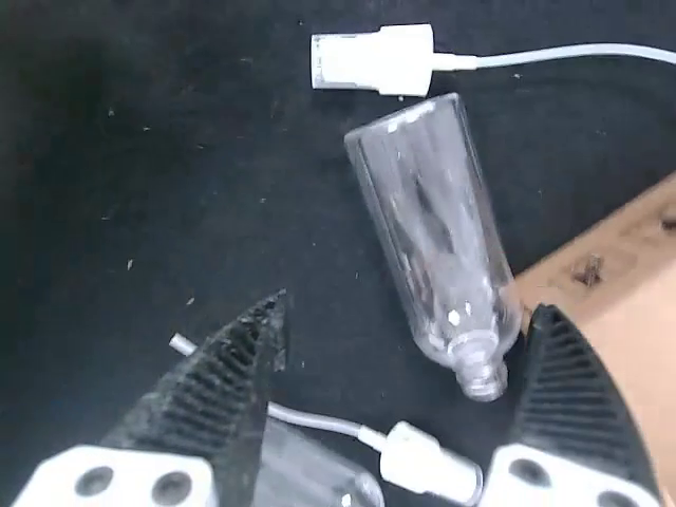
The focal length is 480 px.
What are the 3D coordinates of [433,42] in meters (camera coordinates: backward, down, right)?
(-0.174, -0.075, 0.037)

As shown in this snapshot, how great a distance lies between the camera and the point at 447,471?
205 mm

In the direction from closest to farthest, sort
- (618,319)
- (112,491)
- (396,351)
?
(112,491), (618,319), (396,351)

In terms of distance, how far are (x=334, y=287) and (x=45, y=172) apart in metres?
0.117

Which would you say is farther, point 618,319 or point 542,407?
point 618,319

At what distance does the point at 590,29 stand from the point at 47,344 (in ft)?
0.792

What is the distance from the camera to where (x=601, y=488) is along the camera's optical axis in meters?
0.071

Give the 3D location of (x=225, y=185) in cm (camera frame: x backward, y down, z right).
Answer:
(-18.3, -2.4, -4.0)

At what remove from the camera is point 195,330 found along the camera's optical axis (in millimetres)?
195

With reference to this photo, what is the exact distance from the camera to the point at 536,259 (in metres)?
0.195

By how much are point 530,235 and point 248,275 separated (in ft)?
0.374

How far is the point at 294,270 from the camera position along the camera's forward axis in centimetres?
19.1

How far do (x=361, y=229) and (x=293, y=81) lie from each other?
61mm

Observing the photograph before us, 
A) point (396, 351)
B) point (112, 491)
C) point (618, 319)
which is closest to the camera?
point (112, 491)

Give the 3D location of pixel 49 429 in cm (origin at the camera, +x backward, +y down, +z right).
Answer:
(-20.2, 7.6, -11.8)

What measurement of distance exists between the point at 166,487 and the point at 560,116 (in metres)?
0.179

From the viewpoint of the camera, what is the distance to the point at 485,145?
0.603 feet

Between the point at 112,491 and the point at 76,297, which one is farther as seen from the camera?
the point at 76,297

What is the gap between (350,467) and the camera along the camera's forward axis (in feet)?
0.690

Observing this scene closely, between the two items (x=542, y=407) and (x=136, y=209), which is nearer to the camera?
(x=542, y=407)

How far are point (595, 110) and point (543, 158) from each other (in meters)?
0.026

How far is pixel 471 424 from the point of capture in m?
0.211

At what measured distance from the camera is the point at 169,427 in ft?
0.286
